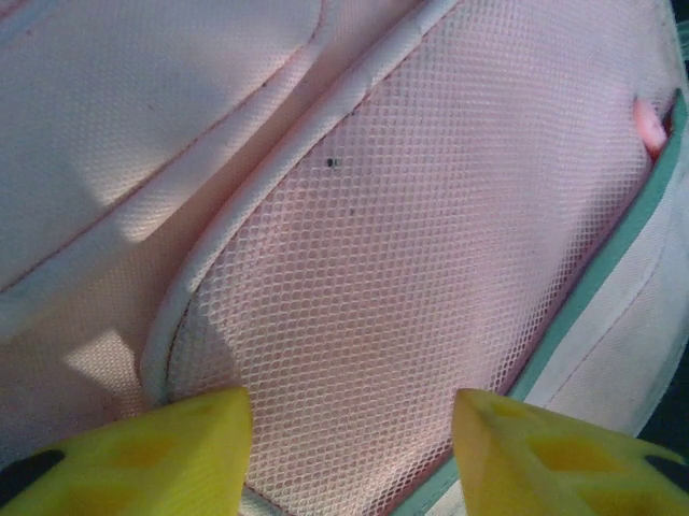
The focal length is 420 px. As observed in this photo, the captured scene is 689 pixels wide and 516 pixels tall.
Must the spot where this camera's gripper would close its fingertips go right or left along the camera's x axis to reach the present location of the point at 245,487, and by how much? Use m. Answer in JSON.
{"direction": "left", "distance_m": 0.022}

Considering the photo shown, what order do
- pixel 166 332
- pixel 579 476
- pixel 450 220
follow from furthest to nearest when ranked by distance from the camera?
pixel 450 220
pixel 166 332
pixel 579 476

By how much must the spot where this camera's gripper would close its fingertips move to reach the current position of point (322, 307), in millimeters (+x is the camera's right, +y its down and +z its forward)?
(-6, -23, 1)

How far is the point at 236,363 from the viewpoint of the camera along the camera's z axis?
0.286 ft

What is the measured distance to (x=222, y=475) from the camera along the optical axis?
0.075 meters

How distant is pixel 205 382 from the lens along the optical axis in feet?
0.283

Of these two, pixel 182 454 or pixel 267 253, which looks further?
pixel 267 253

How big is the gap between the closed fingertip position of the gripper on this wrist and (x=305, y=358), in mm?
15

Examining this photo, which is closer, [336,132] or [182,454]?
[182,454]

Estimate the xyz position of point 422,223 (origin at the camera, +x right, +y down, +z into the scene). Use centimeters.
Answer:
(1.9, -0.8, 10.3)

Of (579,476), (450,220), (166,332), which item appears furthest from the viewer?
(450,220)

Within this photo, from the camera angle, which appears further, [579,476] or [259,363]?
[259,363]

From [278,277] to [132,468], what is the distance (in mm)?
42

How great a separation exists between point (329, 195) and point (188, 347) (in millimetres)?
43

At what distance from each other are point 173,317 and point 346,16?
0.250 feet

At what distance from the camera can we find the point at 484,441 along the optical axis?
0.072 meters

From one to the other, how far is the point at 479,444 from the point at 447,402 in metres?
0.042

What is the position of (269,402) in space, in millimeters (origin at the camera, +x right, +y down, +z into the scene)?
(-16, 32, 91)

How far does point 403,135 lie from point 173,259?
0.058 metres

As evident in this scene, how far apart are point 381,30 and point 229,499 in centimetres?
10.6

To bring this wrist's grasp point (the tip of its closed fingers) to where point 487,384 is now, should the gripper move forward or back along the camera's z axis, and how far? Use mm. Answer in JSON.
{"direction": "forward", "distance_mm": 31}

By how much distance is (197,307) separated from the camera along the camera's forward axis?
0.082 metres

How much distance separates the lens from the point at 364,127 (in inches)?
3.68

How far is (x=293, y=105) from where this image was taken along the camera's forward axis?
0.095 meters

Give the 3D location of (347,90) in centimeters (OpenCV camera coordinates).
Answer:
(0.1, -3.7, 9.2)

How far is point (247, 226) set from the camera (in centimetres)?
8.5

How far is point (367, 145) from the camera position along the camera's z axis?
0.309ft
